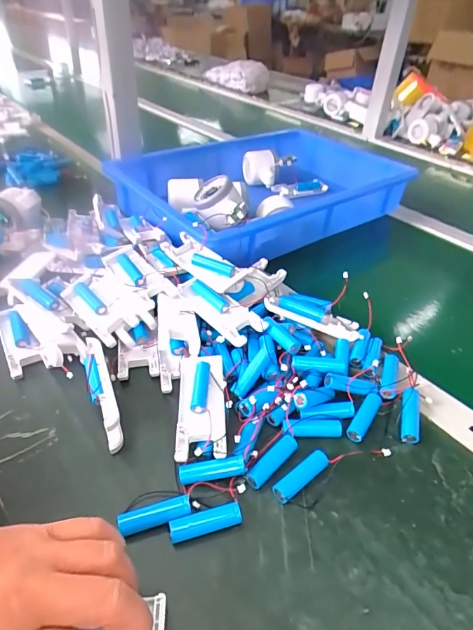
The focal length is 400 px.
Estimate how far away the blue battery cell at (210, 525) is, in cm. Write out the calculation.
Endpoints: (169, 533), (240, 511)
Physical size ≈ 5.3 cm
Size in the image = √((240 − 169)² + (533 − 511)²) = 74 px
Distance from the camera = focal length × physical size ÷ size in the image = 400 × 5.3 ÷ 74 = 28.6 cm
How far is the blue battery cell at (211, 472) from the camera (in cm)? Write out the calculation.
Endpoints: (178, 476), (244, 464)
Physical size ≈ 5.2 cm
Size in the image = √((244 − 178)² + (476 − 464)²) = 67 px
Distance from the camera = focal length × physical size ÷ size in the image = 400 × 5.2 ÷ 67 = 31.0 cm
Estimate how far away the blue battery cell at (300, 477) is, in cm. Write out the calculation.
Endpoints: (277, 497), (326, 455)
Physical size ≈ 5.0 cm
Size in the image = √((326 − 277)² + (497 − 455)²) = 65 px
Distance from the camera = focal length × physical size ÷ size in the image = 400 × 5.0 ÷ 65 = 30.8 cm
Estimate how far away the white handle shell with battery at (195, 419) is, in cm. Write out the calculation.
Endpoints: (185, 358), (187, 461)
Physical size ≈ 8.9 cm
Size in the image = √((187 − 185)² + (461 − 358)²) = 103 px
Distance from the camera = focal length × physical size ÷ size in the image = 400 × 8.9 ÷ 103 = 34.6 cm
